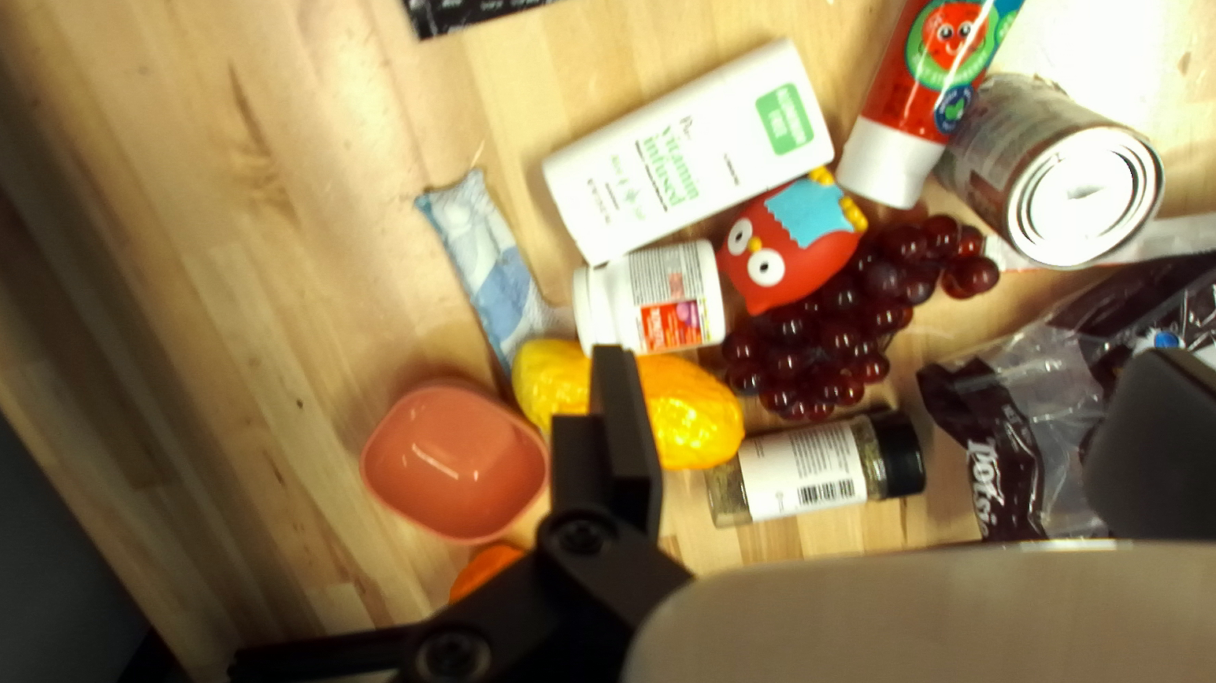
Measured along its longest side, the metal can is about 3.0 in.
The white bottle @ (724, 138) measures 2.1 in across.
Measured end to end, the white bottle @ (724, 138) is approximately 4.5 in.
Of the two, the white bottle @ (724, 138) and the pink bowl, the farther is the pink bowl.
